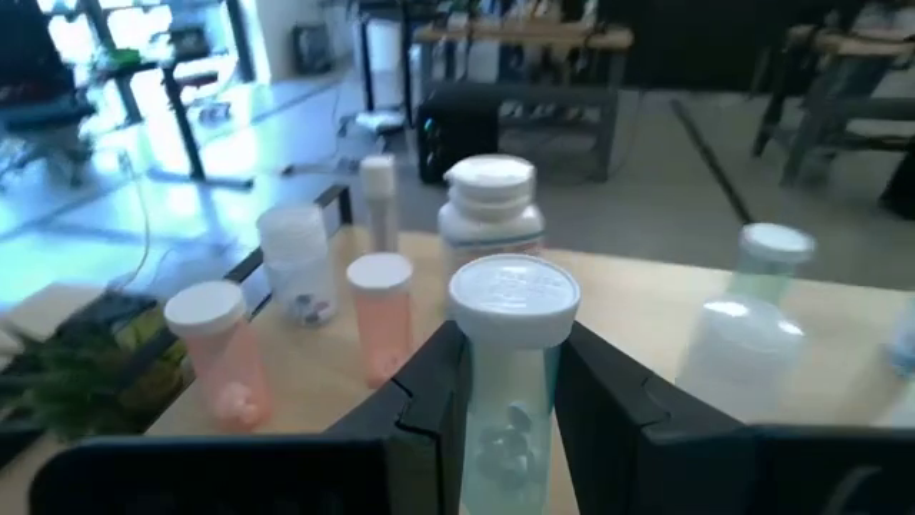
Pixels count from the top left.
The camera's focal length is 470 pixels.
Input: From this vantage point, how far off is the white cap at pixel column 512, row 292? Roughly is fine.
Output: Roughly 9 centimeters from the viewpoint.
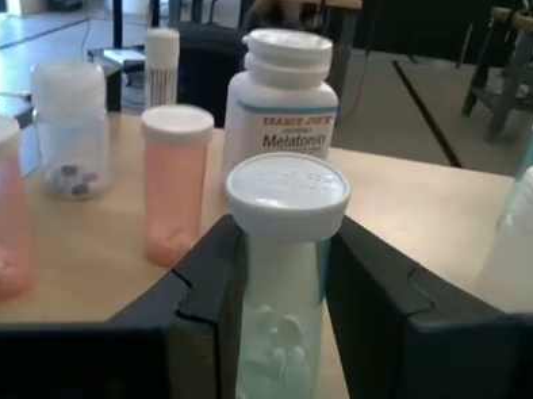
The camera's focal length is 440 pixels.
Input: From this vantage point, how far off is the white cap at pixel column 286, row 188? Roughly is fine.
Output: Roughly 9 centimeters from the viewpoint.
